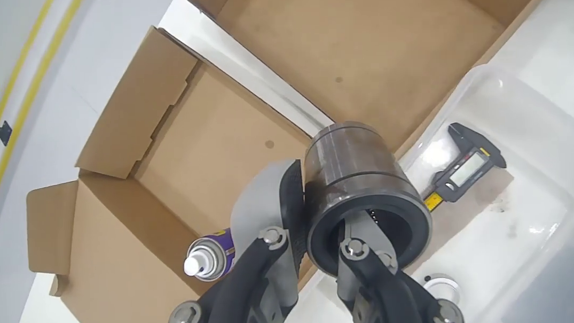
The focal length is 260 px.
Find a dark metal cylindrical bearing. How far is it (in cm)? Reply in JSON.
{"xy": [360, 177], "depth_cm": 10.9}
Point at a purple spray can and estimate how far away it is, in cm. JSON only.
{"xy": [210, 256], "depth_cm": 24.0}
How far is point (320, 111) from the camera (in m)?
0.32
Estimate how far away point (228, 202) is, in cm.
34.5
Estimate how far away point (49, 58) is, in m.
1.49
